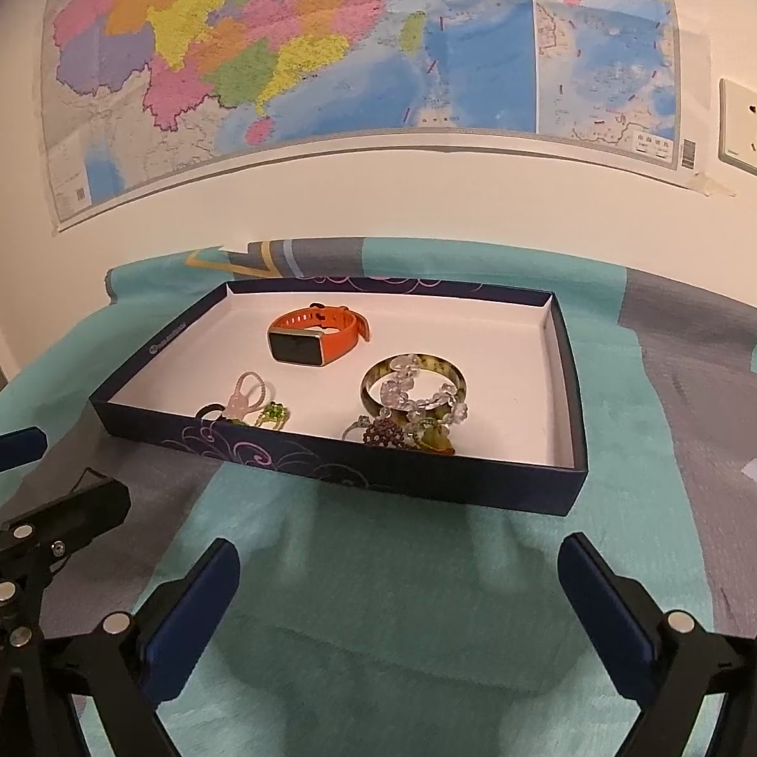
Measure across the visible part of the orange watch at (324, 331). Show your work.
Physical span: about 7.3 cm
Edge pixels: (271, 352), (364, 317)
Span in pixels = sqrt((364 - 271)^2 + (352 - 317)^2) = 99 px
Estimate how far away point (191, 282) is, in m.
0.43
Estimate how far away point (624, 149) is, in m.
0.24
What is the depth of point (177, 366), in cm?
27.6
